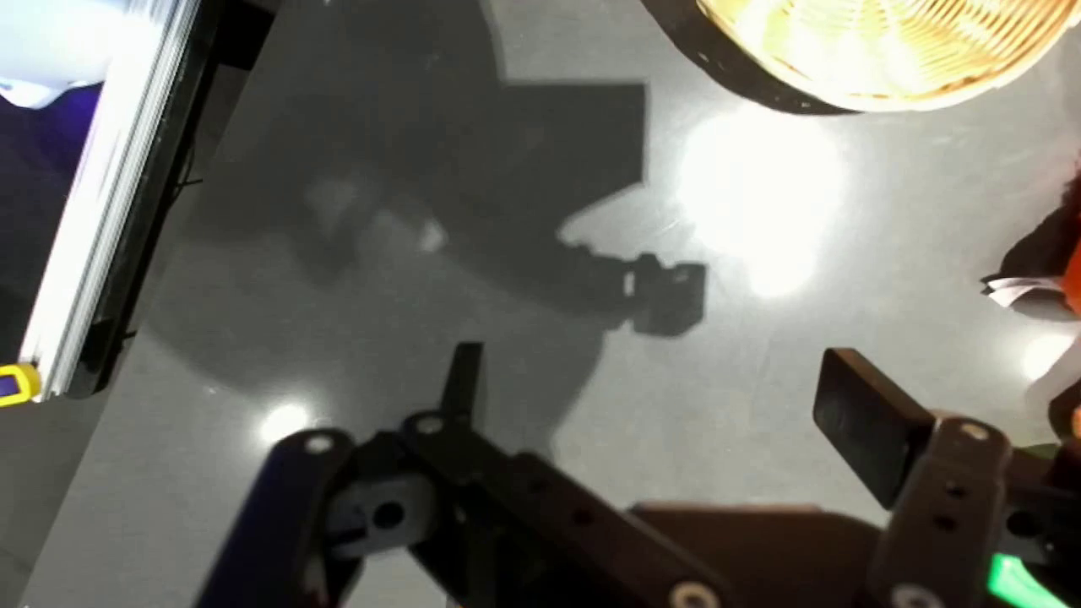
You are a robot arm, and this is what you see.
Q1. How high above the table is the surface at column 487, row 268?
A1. ~0.00 meters.

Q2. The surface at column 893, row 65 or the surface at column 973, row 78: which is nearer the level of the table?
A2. The surface at column 893, row 65.

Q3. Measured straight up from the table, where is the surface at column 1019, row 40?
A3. ~0.05 meters.

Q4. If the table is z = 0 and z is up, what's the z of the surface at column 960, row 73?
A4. ~0.05 meters.

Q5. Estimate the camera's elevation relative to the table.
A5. ~0.33 meters.

